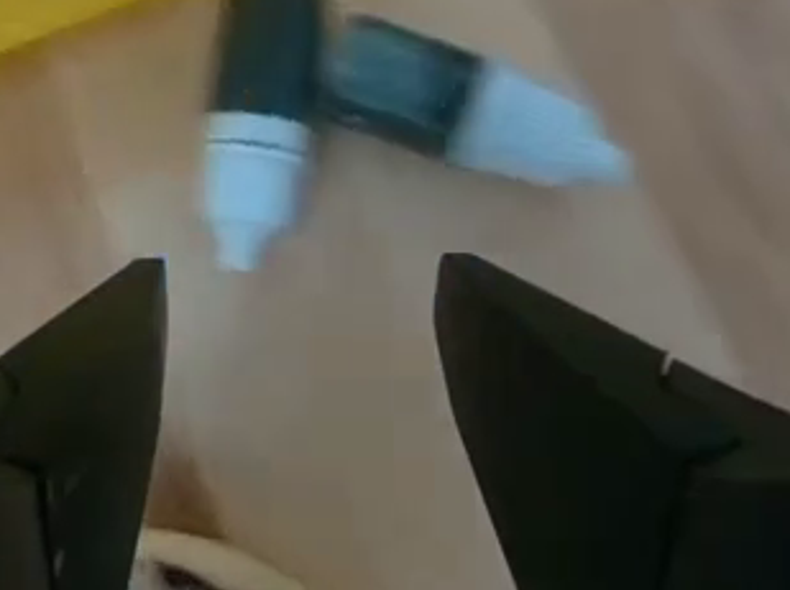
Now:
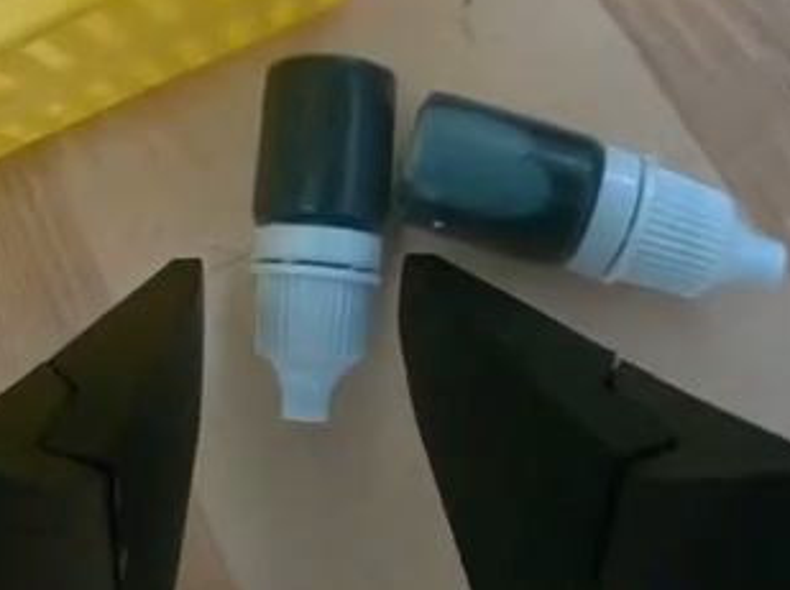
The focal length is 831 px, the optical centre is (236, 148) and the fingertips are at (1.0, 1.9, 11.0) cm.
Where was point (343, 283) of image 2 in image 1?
[275, 161]
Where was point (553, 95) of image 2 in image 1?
[457, 21]
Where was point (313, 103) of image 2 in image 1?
[258, 17]
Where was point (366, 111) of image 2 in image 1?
[300, 26]
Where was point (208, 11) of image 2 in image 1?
out of view
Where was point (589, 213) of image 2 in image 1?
[467, 115]
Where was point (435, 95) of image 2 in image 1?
[356, 16]
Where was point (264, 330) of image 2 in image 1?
[209, 197]
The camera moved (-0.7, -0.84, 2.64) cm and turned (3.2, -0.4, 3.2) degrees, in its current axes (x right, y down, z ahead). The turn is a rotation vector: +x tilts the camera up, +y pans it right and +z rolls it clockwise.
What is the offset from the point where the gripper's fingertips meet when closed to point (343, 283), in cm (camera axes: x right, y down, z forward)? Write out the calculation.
In image 1: (275, 161)
Lens distortion: small
With the camera's turn undone = (275, 161) rotated by (-3.2, 0.4, -3.2) degrees = (283, 205)
Parallax in y = 205 - 283 = -78 px
Pixels from centre = 205 - 148 = 57 px
Depth = (focal length · move down - pixels from centre · move ahead) / parallax = (831 · (-0.84) - 57 · 2.64) / (-78) = (-698.04 - 150.48) / (-78) = -848.52 / (-78) = 10.9 cm
Right of the camera = (x - centre x) · depth / focal length = (343 - 236) · 10.9 / 831 = 1.4 cm
Down from the camera = (y - centre y) · depth / focal length = (283 - 148) · 10.9 / 831 = 1.8 cm
Offset = (right, down, depth) - fingertips = (1.4, 1.8, 10.9) - (1.0, 1.9, 11.0) = (0.4, -0.1, -0.1) cm
Between the fingers? yes
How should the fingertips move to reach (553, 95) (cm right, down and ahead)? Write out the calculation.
In image 1: (457, 21)
Lens distortion: small
With the camera's turn undone = (457, 21) rotated by (-3.2, 0.4, -3.2) degrees = (455, 56)
Parallax in x = 455 - 553 = -98 px
Pixels from centre = 455 - 236 = 219 px
Depth = (focal length · move right - pixels from centre · move ahead) / parallax = (831 · (-0.7) - 219 · 2.64) / (-98) = (-581.7 - 578.16) / (-98) = -1159.86 / (-98) = 11.8 cm
Right of the camera = (x - centre x) · depth / focal length = (553 - 236) · 11.8 / 831 = 4.5 cm
Down from the camera = (y - centre y) · depth / focal length = (95 - 148) · 11.8 / 831 = -0.8 cm
Offset = (right, down, depth) - fingertips = (4.5, -0.8, 11.8) - (1.0, 1.9, 11.0) = (3.5, -2.7, 0.8) cm
Between the fingers? no
